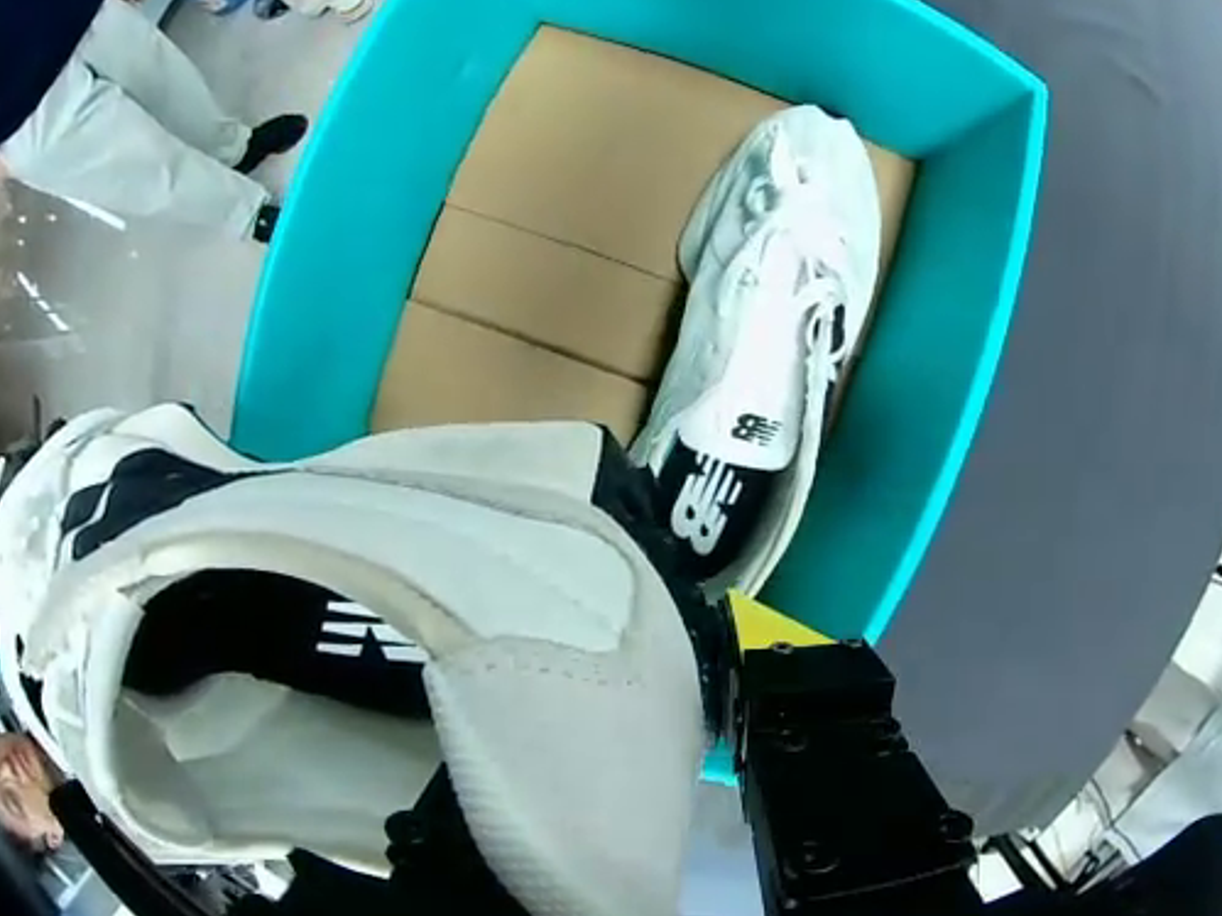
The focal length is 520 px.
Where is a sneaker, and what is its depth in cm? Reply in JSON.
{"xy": [779, 243], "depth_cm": 21.5}
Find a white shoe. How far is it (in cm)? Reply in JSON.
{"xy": [466, 532], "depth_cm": 7.9}
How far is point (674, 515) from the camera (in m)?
0.270
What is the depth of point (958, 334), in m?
0.204
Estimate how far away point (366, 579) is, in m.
0.067
